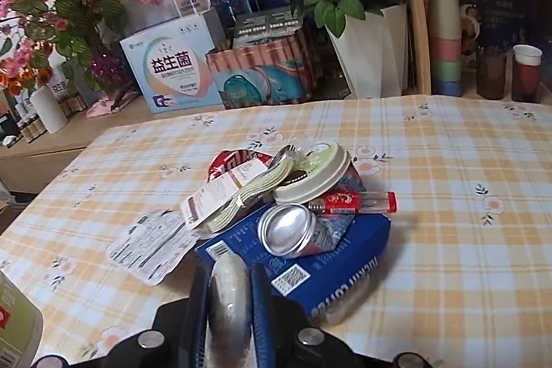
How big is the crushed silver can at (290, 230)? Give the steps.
Physical span ≈ 6.1 cm
Edges: (258, 236), (324, 224)
Span in pixels = √((324 - 258)² + (236 - 224)²) = 67 px
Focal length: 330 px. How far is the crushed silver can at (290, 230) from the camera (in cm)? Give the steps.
Depth = focal length × physical span / span in pixels = 330 × 6.1 / 67 = 30.0 cm
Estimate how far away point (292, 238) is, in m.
0.276
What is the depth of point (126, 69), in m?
1.077
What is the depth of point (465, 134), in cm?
39.3
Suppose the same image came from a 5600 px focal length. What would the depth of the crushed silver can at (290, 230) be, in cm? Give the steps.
Depth = focal length × physical span / span in pixels = 5600 × 6.1 / 67 = 509.9 cm
